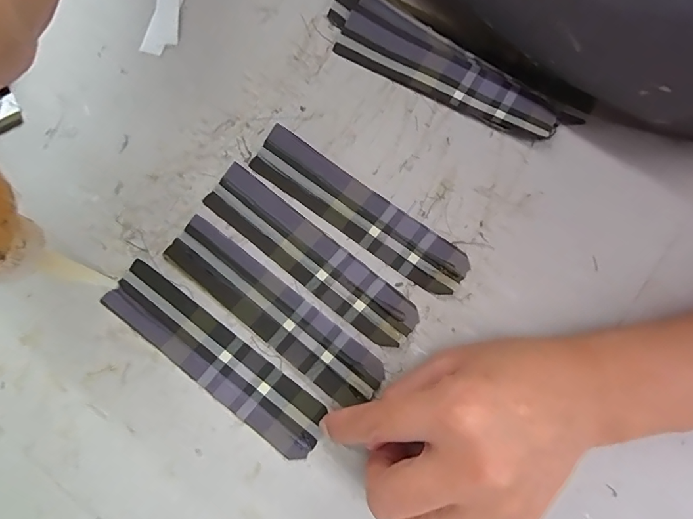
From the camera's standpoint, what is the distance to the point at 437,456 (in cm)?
17.3

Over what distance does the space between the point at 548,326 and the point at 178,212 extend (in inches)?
8.68

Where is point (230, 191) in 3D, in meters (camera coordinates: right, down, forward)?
(-0.069, -0.041, 0.263)

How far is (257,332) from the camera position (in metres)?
0.241

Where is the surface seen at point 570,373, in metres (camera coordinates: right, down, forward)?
(0.101, 0.052, 0.192)

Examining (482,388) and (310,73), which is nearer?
(482,388)

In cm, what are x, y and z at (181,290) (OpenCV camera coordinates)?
(-9.4, 1.8, 25.1)

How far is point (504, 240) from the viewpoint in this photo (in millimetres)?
246

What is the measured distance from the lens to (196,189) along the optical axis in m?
0.264

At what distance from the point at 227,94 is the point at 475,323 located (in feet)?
0.673

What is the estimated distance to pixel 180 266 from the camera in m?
0.254

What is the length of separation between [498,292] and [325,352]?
0.102 meters

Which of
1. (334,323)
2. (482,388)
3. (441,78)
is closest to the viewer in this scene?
(482,388)

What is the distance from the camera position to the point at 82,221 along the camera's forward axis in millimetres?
261

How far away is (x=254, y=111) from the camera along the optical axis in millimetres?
274

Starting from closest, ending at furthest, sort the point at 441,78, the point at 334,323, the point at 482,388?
the point at 482,388 < the point at 334,323 < the point at 441,78

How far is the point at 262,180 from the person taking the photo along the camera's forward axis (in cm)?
26.5

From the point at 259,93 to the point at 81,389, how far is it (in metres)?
0.199

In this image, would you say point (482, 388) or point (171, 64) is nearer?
point (482, 388)

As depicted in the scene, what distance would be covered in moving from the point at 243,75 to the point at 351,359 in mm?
189

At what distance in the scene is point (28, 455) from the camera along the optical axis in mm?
230

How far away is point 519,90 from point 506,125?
27mm
